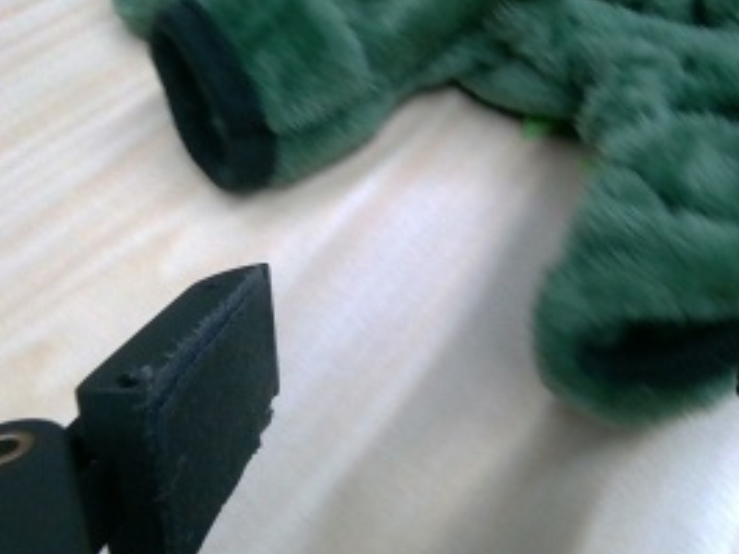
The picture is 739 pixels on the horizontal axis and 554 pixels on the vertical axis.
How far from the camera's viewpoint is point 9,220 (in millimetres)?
171

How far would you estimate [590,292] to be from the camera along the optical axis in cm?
11.0

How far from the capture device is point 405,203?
167mm

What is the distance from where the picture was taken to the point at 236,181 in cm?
16.1

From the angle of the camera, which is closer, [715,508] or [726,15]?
[715,508]

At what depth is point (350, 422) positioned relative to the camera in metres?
0.137

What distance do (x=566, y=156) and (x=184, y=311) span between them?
5.17 inches

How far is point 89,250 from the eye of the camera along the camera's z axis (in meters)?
0.165

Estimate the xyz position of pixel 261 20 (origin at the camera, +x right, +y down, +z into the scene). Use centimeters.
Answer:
(-2.6, -6.4, 15.1)

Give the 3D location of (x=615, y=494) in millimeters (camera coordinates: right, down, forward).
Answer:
(53, 47, 125)

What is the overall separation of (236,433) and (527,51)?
133mm

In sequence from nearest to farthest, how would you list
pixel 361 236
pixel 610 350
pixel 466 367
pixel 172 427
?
pixel 172 427, pixel 610 350, pixel 466 367, pixel 361 236

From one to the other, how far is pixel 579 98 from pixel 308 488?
123 millimetres

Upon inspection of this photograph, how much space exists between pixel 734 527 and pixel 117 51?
219mm

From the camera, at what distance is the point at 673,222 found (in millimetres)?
109

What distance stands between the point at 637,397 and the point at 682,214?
0.123 feet

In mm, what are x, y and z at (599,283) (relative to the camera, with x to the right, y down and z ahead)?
(44, 1, 110)

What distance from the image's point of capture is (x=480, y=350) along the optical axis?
0.143 meters

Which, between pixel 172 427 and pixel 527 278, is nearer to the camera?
pixel 172 427

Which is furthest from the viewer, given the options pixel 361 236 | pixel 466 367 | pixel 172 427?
pixel 361 236

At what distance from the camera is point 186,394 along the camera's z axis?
6.7cm

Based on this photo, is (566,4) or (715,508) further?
(566,4)

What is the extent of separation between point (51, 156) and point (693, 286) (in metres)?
0.172
